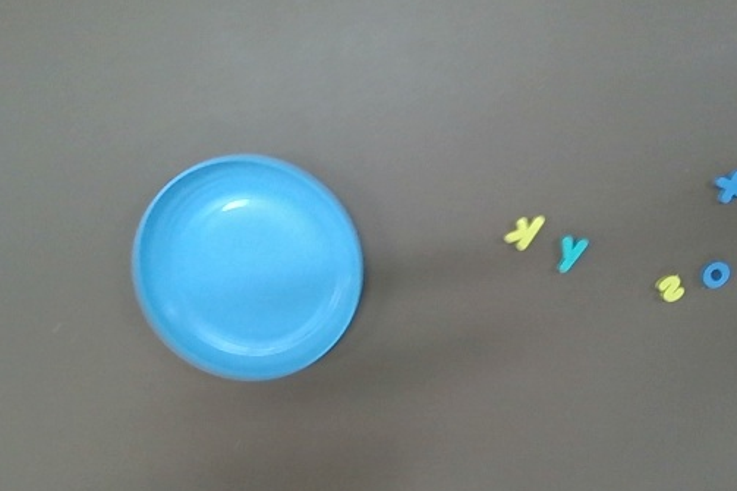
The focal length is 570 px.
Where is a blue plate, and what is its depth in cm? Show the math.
Position in the image: (248, 260)
Edge pixels: (134, 267), (362, 267)
Span in the image = 362 − 134 = 228 px
Real span ≈ 19.8 cm
Depth = focal length × real span / span in the image = 570 × 19.8 / 228 = 49.5 cm
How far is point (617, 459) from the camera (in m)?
0.59
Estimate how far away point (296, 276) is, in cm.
51.4
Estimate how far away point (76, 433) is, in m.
0.56
